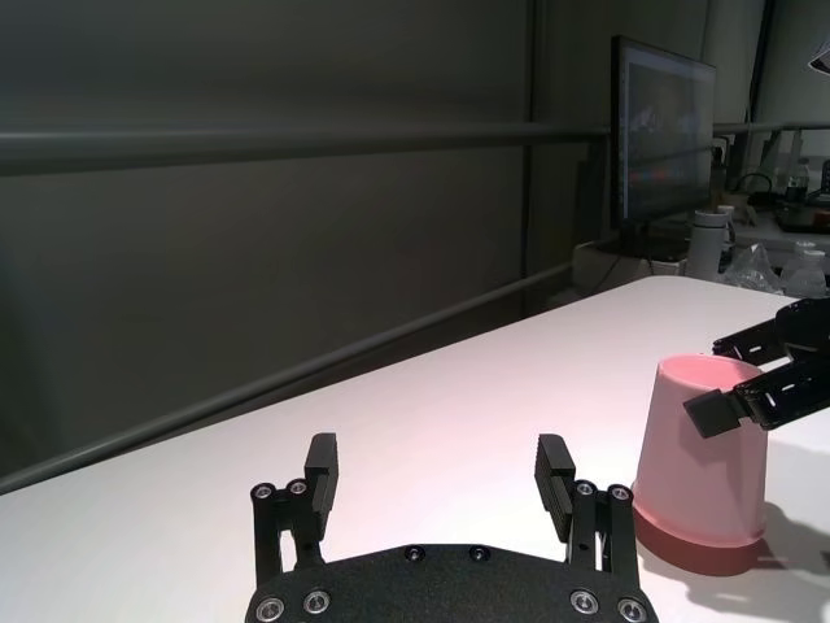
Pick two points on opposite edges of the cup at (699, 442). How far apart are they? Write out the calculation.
True size: about 11.3 cm
Edge pixels: (697, 571), (702, 355)
Size in pixels = sqrt((702 - 697)^2 + (571 - 355)^2) = 216 px
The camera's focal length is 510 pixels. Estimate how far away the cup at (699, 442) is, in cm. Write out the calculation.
Depth = focal length * true size / size in pixels = 510 * 11.3 / 216 = 26.7 cm
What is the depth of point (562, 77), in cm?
149.4
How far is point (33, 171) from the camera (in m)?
0.49
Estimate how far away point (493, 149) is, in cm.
133.0
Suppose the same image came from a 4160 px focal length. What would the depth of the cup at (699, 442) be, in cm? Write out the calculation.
Depth = focal length * true size / size in pixels = 4160 * 11.3 / 216 = 217.6 cm
